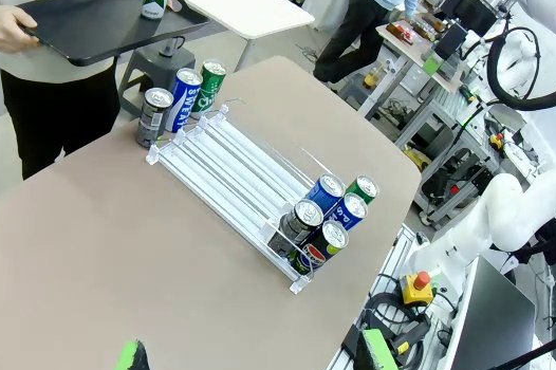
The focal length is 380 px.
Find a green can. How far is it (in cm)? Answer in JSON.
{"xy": [215, 71], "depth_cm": 72.8}
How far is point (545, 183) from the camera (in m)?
0.66
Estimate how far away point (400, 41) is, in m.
1.87
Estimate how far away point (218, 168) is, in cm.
75.7
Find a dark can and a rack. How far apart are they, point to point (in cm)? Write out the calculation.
Dark can: pixel (303, 219), depth ≈ 60.3 cm
Rack: pixel (249, 184), depth ≈ 76.4 cm
Difference in the image plane ≈ 10.8 cm
Depth difference = 76.4 - 60.3 = 16.1 cm
Straight-line distance = √(difference in the image plane² + depth difference²) = √(10.8² + 16.1²) = 19.4 cm
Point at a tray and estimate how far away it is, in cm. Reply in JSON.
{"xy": [90, 25], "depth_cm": 65.6}
